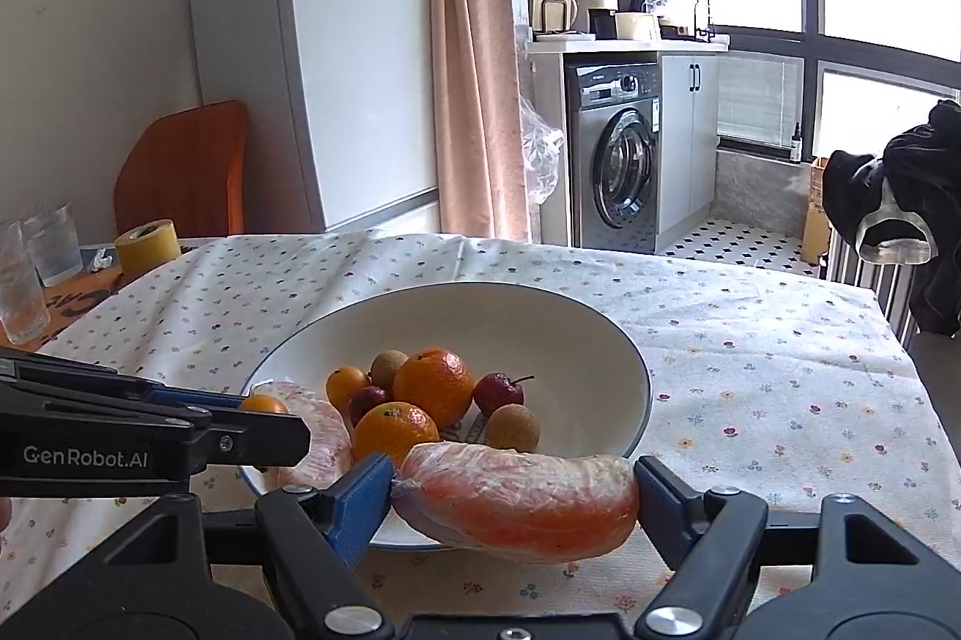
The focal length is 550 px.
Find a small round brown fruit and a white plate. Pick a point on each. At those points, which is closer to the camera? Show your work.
Small round brown fruit: pixel (513, 428), depth ≈ 25.0 cm
White plate: pixel (590, 395), depth ≈ 27.5 cm
Compare the depths: 25.0 < 27.5
Closer: small round brown fruit
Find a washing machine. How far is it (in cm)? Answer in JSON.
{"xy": [614, 101], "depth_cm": 170.3}
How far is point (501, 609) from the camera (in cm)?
19.1
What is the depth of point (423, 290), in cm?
34.5
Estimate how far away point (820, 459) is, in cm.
24.0
